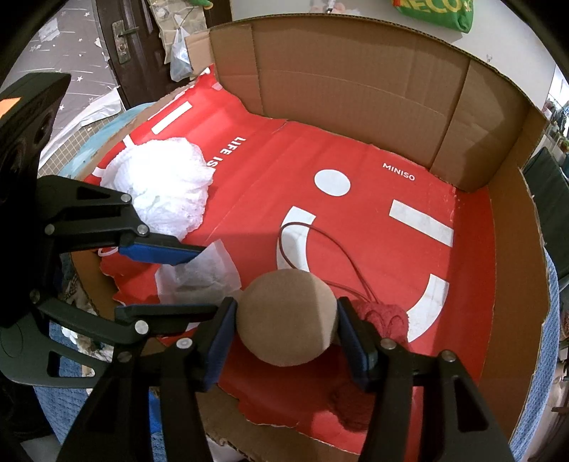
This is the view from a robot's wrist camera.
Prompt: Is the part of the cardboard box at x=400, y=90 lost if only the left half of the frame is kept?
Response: yes

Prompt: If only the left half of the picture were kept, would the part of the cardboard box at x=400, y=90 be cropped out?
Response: yes

